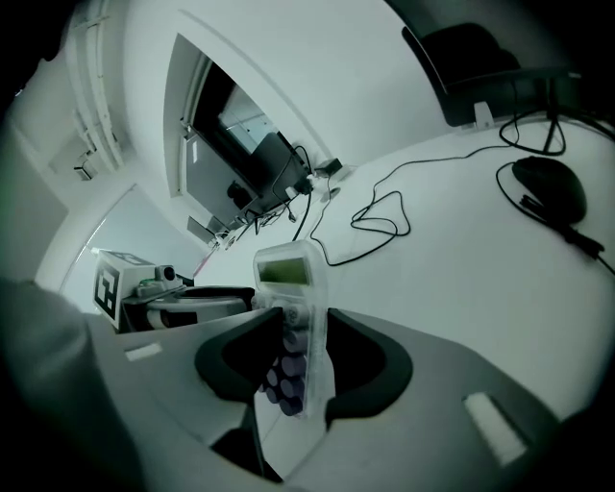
camera to the surface at (238, 145) longer than camera to the surface at (366, 214)? Return JSON. -> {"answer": true}
Estimate the distance between the camera and the surface at (184, 201). (Unit: centimeters) Return JSON. -> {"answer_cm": 175.1}
the depth at the surface at (200, 281), in centimeters? Return JSON. -> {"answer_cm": 87.1}
camera to the surface at (405, 173) distance pls
(Unit: centimeters) Return JSON. -> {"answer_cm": 23.9}
please estimate depth for the surface at (299, 238)
(Unit: centimeters) Return JSON. -> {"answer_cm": 33.5}
